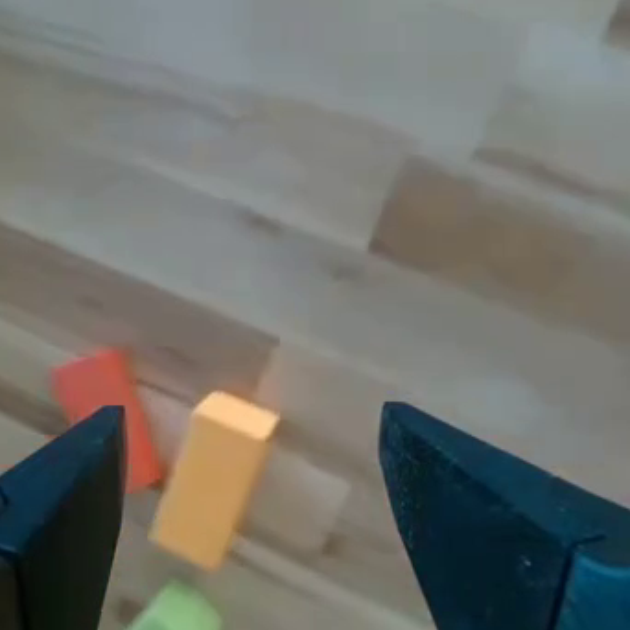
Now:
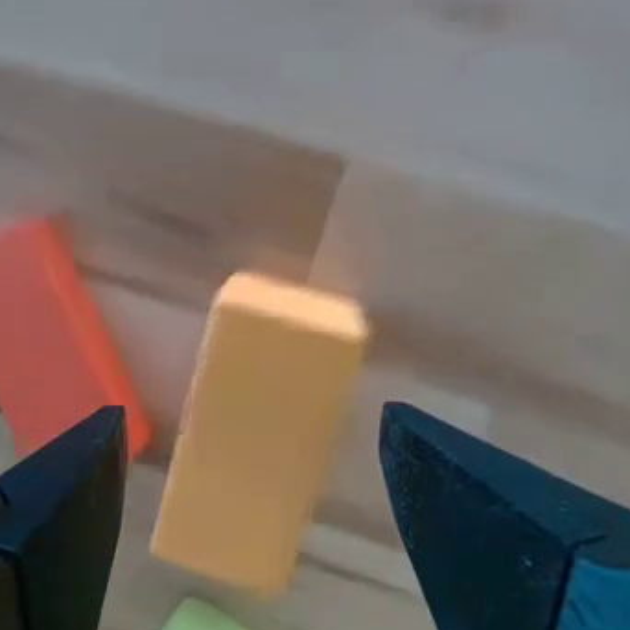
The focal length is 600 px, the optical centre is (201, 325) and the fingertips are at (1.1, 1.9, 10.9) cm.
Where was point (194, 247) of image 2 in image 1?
[194, 374]
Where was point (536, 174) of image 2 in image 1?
[374, 358]
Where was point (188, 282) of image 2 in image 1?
[189, 392]
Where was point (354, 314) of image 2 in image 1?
[271, 421]
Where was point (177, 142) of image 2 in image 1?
[191, 318]
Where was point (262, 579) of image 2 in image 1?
[211, 564]
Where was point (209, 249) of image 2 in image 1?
[202, 376]
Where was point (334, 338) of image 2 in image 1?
[249, 435]
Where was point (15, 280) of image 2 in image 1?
[97, 383]
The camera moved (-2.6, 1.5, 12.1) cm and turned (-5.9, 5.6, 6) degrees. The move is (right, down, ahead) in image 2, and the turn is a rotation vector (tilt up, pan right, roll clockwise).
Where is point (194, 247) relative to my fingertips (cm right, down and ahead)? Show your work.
Match in image 1: (194, 374)
Lens distortion: small
Corrected for the turn = (194, 374) rotated by (5.9, -5.6, -6) degrees = (137, 316)
Shift in y = 316 - 247 = 69 px
Pixels from centre = 316 - 325 = -9 px
Depth = (focal length * move down - pixels from centre * move ahead) / shift = (600 * 1.5 - (-9) * 12.1) / 69 = (900 - (-108.9)) / 69 = 1008.9 / 69 = 14.6 cm
Right of the camera = (x - centre x) * depth / focal length = (194 - 201) * 14.6 / 600 = -0.2 cm
Down from the camera = (y - centre y) * depth / focal length = (247 - 325) * 14.6 / 600 = -1.9 cm
Offset = (right, down, depth) - fingertips = (-0.2, -1.9, 14.6) - (1.1, 1.9, 10.9) = (-1.3, -3.8, 3.7) cm
If I closed now, would that point be between the fingertips? no
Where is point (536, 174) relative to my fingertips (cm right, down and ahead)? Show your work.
Match in image 1: (374, 358)
Lens distortion: small
Corrected for the turn = (374, 358) rotated by (5.9, -5.6, -6) degrees = (311, 281)
Shift in x = 311 - 536 = -225 px
Pixels from centre = 311 - 201 = 110 px
Depth = (focal length * move right - pixels from centre * move ahead) / shift = (600 * (-2.6) - 110 * 12.1) / (-225) = (-1560 - 1331) / (-225) = -2891 / (-225) = 12.8 cm
Right of the camera = (x - centre x) * depth / focal length = (536 - 201) * 12.8 / 600 = 7.1 cm
Down from the camera = (y - centre y) * depth / focal length = (174 - 325) * 12.8 / 600 = -3.2 cm
Offset = (right, down, depth) - fingertips = (7.1, -3.2, 12.8) - (1.1, 1.9, 10.9) = (6.0, -5.1, 1.9) cm
If I closed now, would that point be between the fingertips? no
